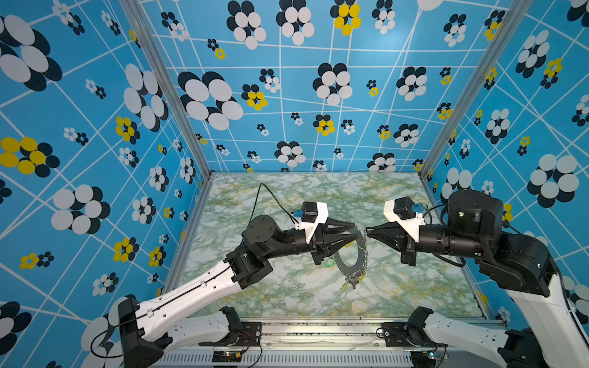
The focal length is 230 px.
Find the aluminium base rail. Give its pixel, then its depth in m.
(308, 344), 0.735 m
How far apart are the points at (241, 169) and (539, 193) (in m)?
1.191
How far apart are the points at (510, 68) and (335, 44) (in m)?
0.584
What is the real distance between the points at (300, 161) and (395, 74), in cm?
58.1
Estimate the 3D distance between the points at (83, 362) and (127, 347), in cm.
38.4
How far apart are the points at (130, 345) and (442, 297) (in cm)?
92.4
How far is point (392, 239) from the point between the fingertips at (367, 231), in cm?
6.4
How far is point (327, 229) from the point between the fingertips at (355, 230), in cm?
6.5
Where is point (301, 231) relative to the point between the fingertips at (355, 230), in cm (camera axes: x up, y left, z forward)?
0.3, 11.7, -2.4
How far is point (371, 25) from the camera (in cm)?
75.4
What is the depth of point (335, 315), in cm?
79.0
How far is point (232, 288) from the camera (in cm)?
45.5
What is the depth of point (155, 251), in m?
0.846
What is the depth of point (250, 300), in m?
0.824
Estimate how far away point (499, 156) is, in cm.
78.8
